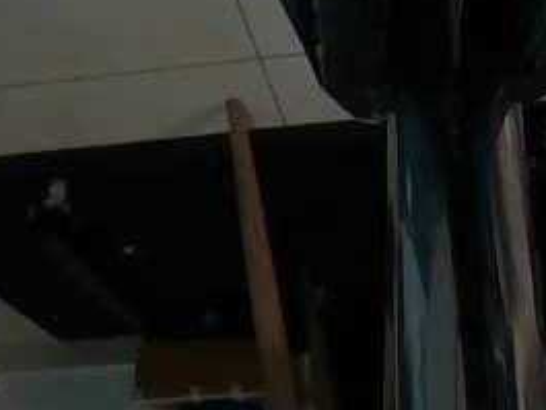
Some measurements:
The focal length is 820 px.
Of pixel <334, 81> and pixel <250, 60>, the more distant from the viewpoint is pixel <250, 60>.
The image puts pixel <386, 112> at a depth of 4 inches.
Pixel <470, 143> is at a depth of 3 inches.
